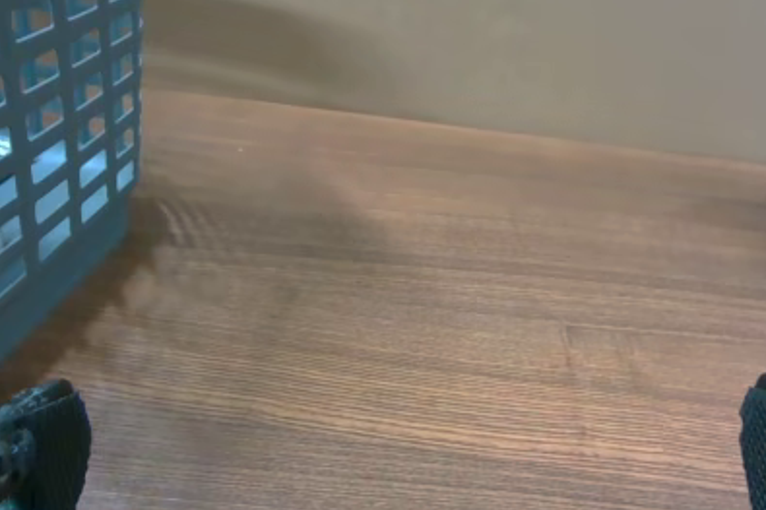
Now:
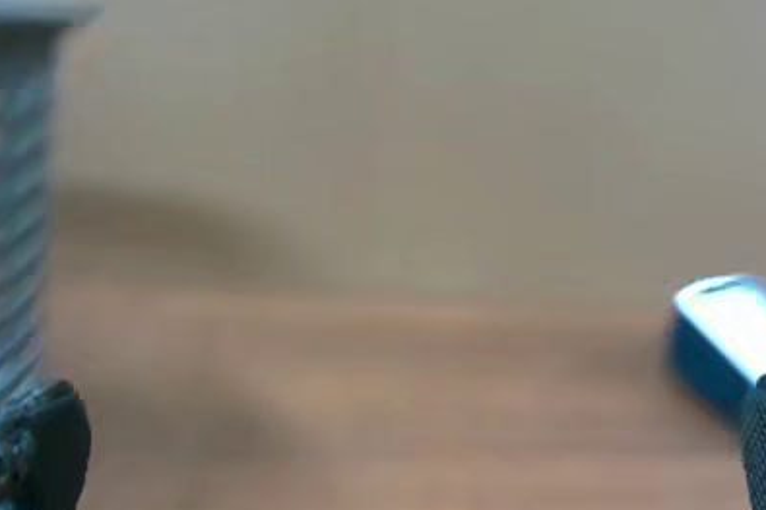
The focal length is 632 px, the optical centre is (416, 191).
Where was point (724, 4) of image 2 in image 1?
out of view
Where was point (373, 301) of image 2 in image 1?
[472, 127]
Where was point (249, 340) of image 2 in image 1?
[344, 154]
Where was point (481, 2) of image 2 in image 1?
out of view
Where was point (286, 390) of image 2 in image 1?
[382, 204]
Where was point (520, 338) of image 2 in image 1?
[629, 175]
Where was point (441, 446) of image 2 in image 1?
[543, 270]
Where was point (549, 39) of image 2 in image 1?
out of view
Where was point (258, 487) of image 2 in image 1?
[356, 290]
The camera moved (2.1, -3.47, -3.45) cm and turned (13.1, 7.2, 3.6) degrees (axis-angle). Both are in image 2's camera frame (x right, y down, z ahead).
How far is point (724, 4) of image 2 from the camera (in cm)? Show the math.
In image 1: out of view, so can't triangulate
Estimated depth: about 58.8 cm
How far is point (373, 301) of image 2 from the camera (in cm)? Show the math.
In image 1: (472, 127)
Lens distortion: small
With the camera's turn undone = (472, 127) rotated by (-13.1, -7.2, -3.6) degrees = (393, 271)
Disparity in y = 271 - 301 = -30 px
Pixels from centre = 271 - 191 = 80 px
Depth = (focal length * move down - pixels from centre * move ahead) / disparity = (632 * (-3.47) - 80 * (-3.45)) / (-30) = (-2193.04 - (-276)) / (-30) = -1917.04 / (-30) = 63.9 cm
